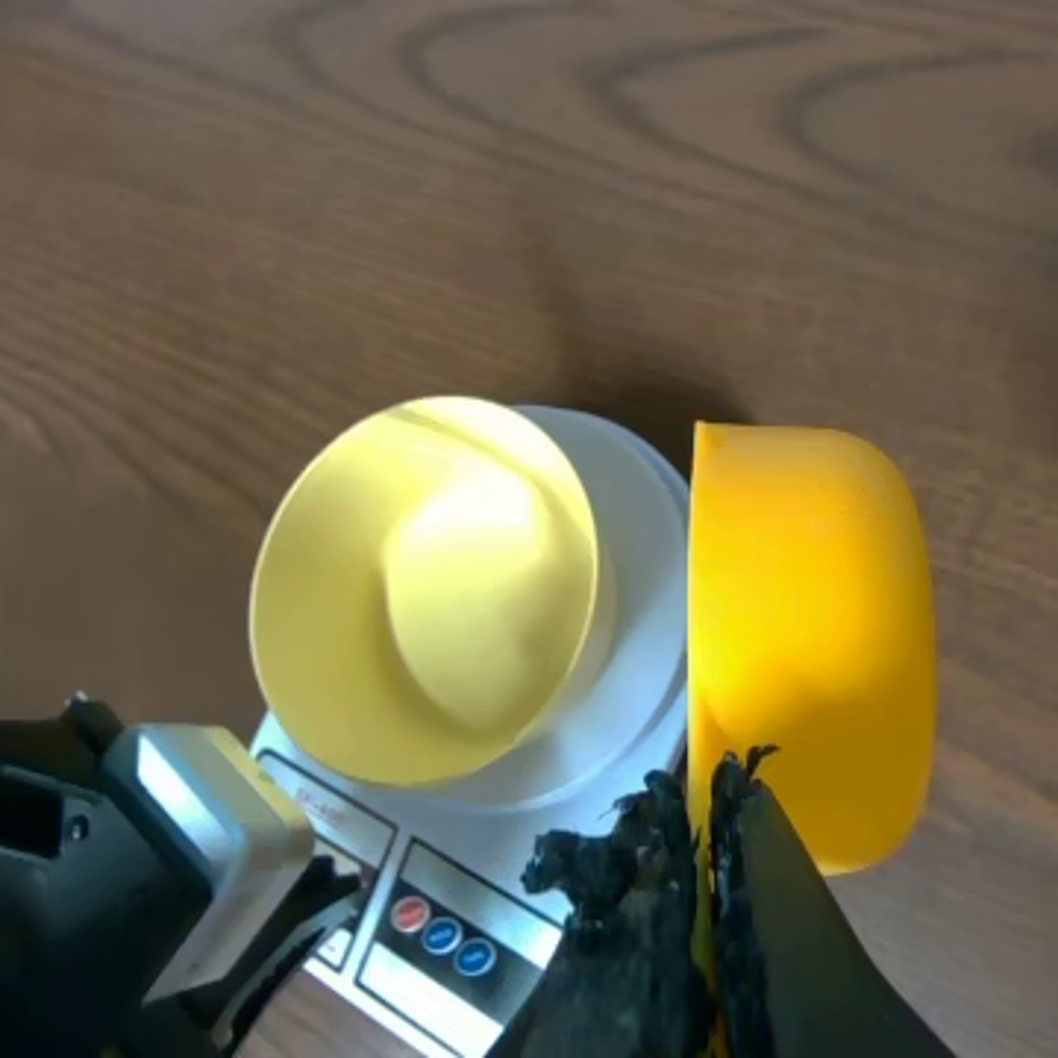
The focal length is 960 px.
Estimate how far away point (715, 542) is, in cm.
11.5
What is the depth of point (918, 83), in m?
0.382
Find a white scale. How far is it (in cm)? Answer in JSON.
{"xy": [436, 965], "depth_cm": 32.1}
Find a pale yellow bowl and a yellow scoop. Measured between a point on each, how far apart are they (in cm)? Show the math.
Pale yellow bowl: pixel (430, 589), depth ≈ 33.2 cm
Yellow scoop: pixel (809, 568), depth ≈ 11.5 cm
Offset across the image ≈ 10.2 cm
Depth offset = 33.2 − 11.5 = 21.7 cm
Total distance = √(offset across the image² + depth offset²) = √(10.2² + 21.7²) = 24.0 cm
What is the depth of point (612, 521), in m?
0.320
